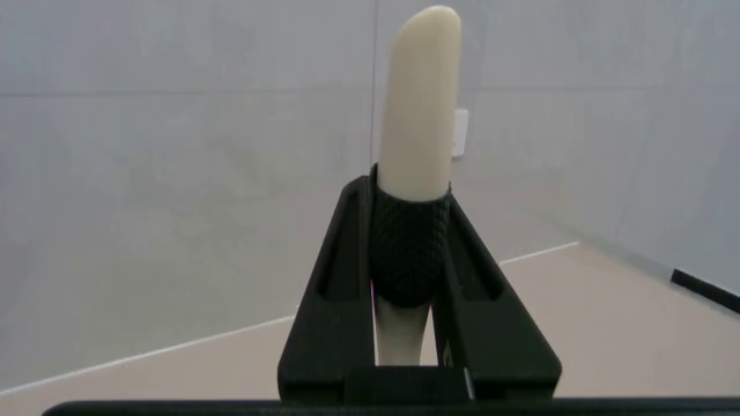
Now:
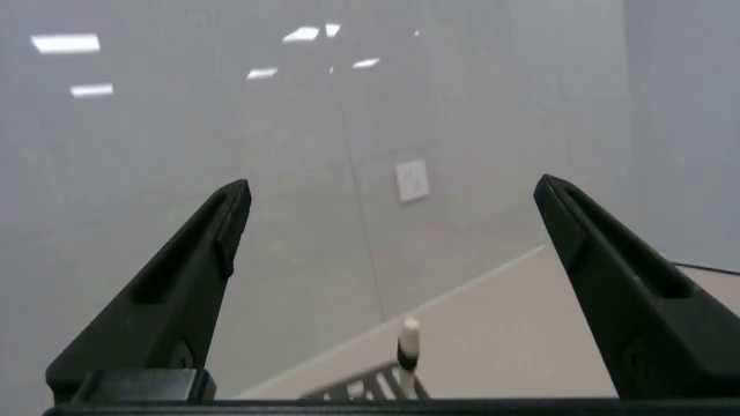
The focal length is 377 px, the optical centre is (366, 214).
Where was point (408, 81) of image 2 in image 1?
out of view
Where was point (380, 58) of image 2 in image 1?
out of view
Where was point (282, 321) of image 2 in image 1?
[230, 289]
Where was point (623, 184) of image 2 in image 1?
[686, 191]
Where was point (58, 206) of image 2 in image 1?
out of view
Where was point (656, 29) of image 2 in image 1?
out of view
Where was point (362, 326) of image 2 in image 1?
hidden
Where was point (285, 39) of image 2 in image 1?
out of view
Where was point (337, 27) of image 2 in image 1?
out of view
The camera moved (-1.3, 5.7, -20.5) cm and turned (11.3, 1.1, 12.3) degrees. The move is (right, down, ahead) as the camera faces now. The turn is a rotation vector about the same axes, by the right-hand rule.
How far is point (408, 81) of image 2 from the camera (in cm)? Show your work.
Match in image 1: out of view, so can't triangulate
Estimated depth ≈ 83.7 cm
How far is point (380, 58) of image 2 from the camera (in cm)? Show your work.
Match in image 1: out of view, so can't triangulate
Estimated depth ≈ 79.5 cm
